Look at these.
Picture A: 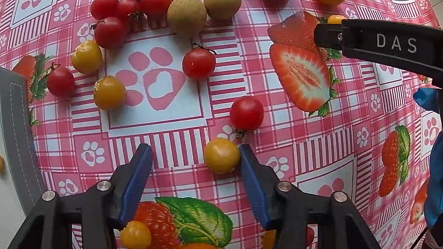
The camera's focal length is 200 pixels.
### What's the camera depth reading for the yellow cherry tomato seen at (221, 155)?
110 mm

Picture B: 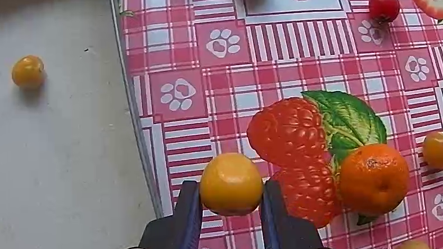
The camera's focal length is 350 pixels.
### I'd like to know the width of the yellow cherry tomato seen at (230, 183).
21 mm

